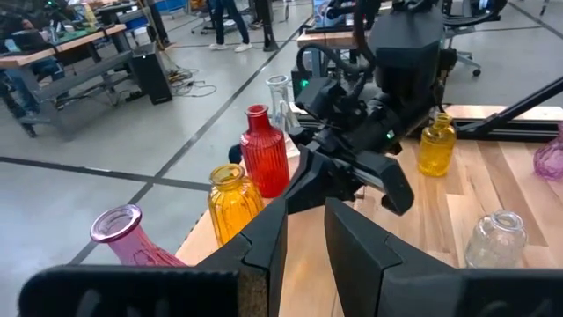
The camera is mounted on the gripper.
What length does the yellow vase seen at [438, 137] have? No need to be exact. about 13 centimetres
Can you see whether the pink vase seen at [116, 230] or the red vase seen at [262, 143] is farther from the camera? the red vase
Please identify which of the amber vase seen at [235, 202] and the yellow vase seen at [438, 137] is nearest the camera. the amber vase
